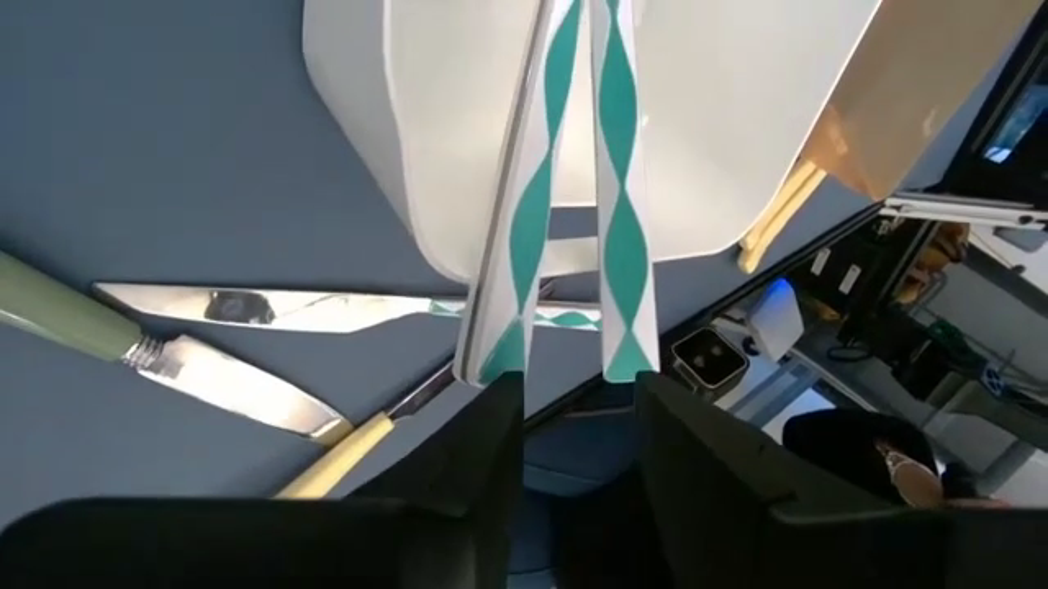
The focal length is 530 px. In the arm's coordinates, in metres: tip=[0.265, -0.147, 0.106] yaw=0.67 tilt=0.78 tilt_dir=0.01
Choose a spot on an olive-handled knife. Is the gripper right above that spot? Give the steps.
Olive-handled knife: pixel (45, 308)
Going straight down, the gripper lands at: (350, 166)
Gap right in the picture ≈ -0.089 m
Gap up in the picture ≈ -0.006 m
Picture right, in the arm's axes = (cos(yaw), sin(yaw)) = (cos(0.67), sin(0.67)) = (0.784, 0.621)
Picture up, in the arm's axes = (-sin(yaw), cos(yaw)) = (-0.621, 0.784)
Move = gap right × picture right + gap up × picture up = -0.089 × (0.784, 0.621) + (-0.006) × (-0.621, 0.784) = (-0.066, -0.060) m
Goal = tip + move = (0.265, -0.147) + (-0.066, -0.060) = (0.199, -0.207) m
Length of the move = √((-0.066)² + (-0.060)²) = 0.089 m
Lined up (within 0.02 m)? 0.089 ≥ 0.02, so no
